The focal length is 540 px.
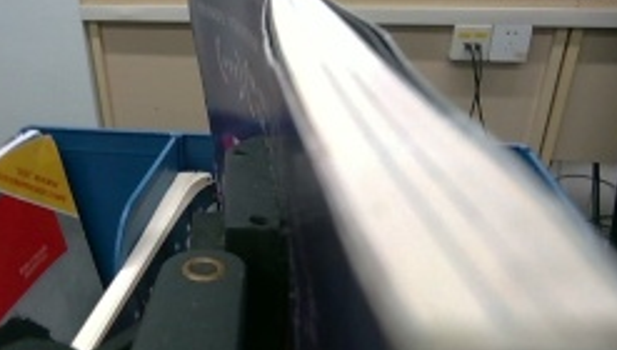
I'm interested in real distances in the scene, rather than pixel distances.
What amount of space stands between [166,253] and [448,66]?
1.264m

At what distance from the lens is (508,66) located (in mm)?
1375

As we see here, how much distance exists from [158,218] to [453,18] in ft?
4.008

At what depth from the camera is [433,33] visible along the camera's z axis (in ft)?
4.388

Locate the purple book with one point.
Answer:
(413, 223)

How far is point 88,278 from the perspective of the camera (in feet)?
0.965

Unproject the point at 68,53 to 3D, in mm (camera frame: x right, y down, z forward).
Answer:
(-642, -324, 1374)

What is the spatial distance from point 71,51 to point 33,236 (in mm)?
1276

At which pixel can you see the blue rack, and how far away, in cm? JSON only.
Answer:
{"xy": [118, 176], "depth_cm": 27.6}

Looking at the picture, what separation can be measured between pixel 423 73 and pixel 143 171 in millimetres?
1209

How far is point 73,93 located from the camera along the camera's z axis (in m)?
1.427

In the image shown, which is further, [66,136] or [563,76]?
[563,76]

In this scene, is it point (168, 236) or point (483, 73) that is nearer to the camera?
point (168, 236)

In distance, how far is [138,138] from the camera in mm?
266

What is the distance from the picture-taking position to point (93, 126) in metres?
1.466

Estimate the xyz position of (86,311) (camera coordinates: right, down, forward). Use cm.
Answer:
(-12.3, 7.6, 29.2)

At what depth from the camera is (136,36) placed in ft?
4.492

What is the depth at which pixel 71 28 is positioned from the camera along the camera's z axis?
4.405 ft

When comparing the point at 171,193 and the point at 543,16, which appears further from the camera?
the point at 543,16
